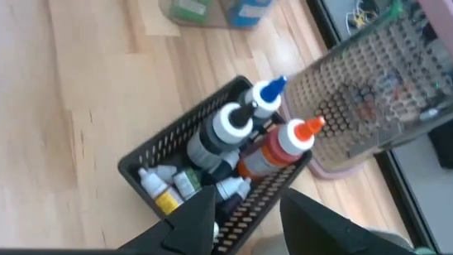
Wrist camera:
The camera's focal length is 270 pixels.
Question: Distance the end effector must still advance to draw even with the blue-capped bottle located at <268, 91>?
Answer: 11.9 centimeters.

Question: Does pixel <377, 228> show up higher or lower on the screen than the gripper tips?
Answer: Lower.

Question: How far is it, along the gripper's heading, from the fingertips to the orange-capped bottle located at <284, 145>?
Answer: 11.5 centimeters.

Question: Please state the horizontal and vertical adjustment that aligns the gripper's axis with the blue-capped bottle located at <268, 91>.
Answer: 2.0 centimeters to the right; 2.5 centimeters up.

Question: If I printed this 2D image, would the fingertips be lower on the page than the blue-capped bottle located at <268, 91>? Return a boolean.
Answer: True.

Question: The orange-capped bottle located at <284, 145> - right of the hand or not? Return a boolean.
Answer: True

